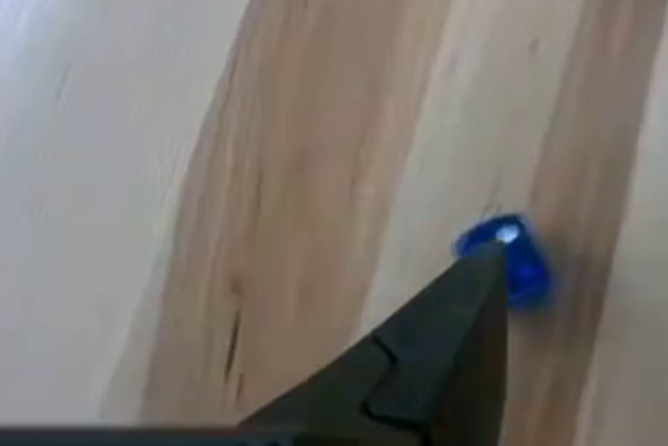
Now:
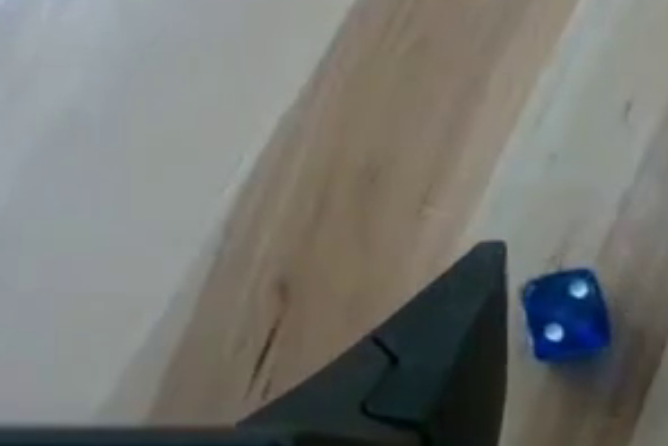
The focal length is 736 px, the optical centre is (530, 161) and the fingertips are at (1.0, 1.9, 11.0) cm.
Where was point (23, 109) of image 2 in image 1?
out of view
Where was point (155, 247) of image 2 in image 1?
[110, 270]
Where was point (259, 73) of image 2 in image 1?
[174, 82]
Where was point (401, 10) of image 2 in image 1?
out of view
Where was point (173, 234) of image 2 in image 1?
[124, 254]
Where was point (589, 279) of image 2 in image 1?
[521, 223]
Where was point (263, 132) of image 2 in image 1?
[190, 137]
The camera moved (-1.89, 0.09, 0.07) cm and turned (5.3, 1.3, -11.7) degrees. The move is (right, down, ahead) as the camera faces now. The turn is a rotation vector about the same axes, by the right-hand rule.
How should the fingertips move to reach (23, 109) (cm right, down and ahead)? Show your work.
Match in image 1: out of view, so can't triangulate
Estimated depth ~ 15.2 cm
Right of the camera = (x - centre x) * depth / focal length = (23 - 530) * 15.2 / 736 = -10.5 cm
Down from the camera = (y - centre y) * depth / focal length = (109 - 161) * 15.2 / 736 = -1.1 cm
Offset = (right, down, depth) - fingertips = (-10.5, -1.1, 15.2) - (1.0, 1.9, 11.0) = (-11.5, -3.0, 4.2) cm
Is that point where the fingertips would close? no
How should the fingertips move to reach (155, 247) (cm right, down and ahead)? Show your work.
Match in image 1: (110, 270)
Lens distortion: small
Without the rotation = (110, 270) rotated by (-5.3, -1.3, 11.7) degrees = (61, 250)
Shift in x = 61 - 155 = -94 px
Pixels from centre = 61 - 530 = -469 px
Depth = (focal length * move right - pixels from centre * move ahead) / shift = (736 * (-1.89) - (-469) * 0.07) / (-94) = (-1391.04 - (-32.83)) / (-94) = -1358.21 / (-94) = 14.4 cm
Right of the camera = (x - centre x) * depth / focal length = (155 - 530) * 14.4 / 736 = -7.3 cm
Down from the camera = (y - centre y) * depth / focal length = (247 - 161) * 14.4 / 736 = 1.7 cm
Offset = (right, down, depth) - fingertips = (-7.3, 1.7, 14.4) - (1.0, 1.9, 11.0) = (-8.3, -0.2, 3.4) cm
Is that point where the fingertips would close? no
